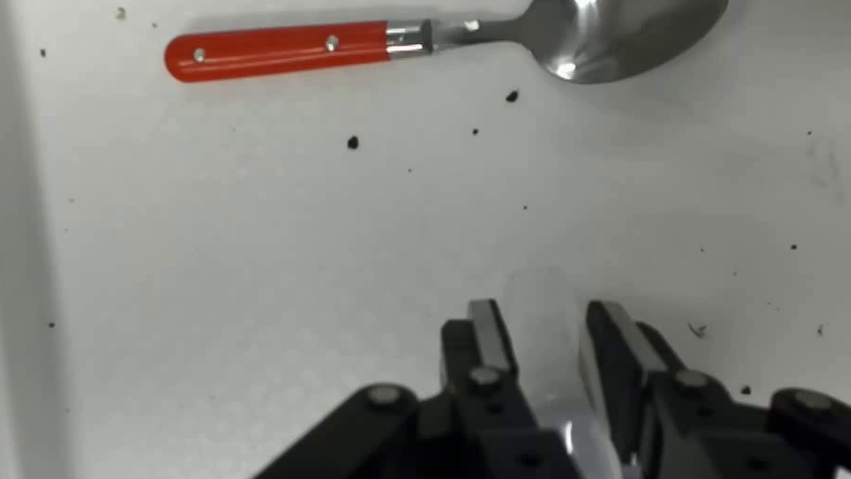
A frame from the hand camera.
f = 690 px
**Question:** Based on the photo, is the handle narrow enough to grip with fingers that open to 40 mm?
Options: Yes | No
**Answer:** Yes

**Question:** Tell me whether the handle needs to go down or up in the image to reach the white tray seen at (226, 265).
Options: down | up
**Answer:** down

